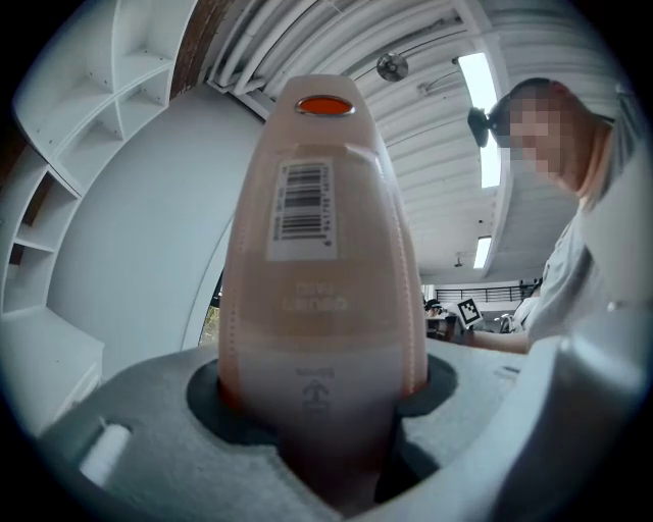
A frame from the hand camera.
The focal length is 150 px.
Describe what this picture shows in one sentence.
A gripper's wide-angle camera looks at a pale upright package with a barcode, in a room with white shelving and a person at the right.
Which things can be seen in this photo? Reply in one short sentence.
A pale package with a barcode label, white shelves, a person, ceiling lights and a gripper are in view.
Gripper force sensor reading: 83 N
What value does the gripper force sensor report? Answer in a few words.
83 N
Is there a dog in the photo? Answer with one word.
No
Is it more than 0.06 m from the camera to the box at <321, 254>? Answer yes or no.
yes
